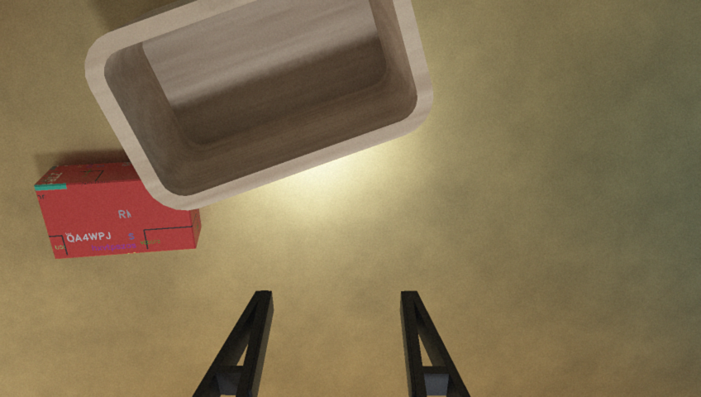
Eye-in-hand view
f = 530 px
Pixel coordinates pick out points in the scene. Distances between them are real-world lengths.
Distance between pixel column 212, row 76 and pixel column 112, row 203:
4 inches
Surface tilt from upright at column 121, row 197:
90 deg
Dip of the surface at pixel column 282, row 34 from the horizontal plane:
0 deg
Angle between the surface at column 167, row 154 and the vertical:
0 deg
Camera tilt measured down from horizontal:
63 deg
